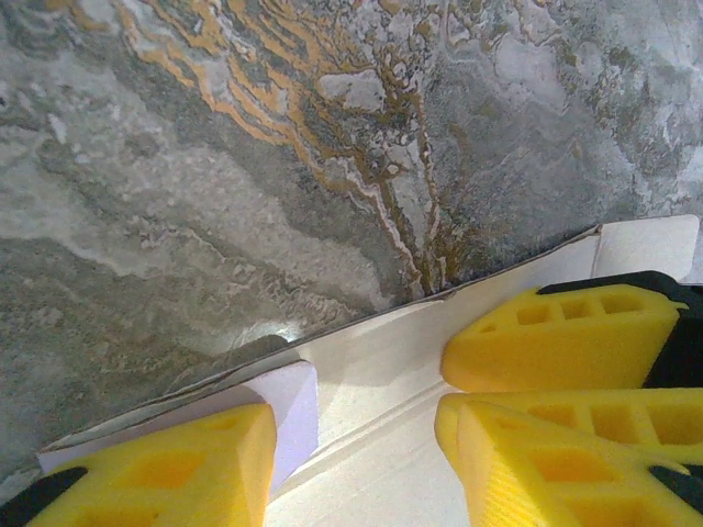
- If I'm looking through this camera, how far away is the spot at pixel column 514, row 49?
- 11.4 cm
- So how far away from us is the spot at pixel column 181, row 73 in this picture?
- 6.8 cm
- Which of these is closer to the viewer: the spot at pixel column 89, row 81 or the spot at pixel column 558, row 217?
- The spot at pixel column 89, row 81
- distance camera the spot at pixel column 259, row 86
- 7.6 cm
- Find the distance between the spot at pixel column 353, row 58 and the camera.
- 8.6 cm
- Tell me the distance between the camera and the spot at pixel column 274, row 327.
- 9.4 cm
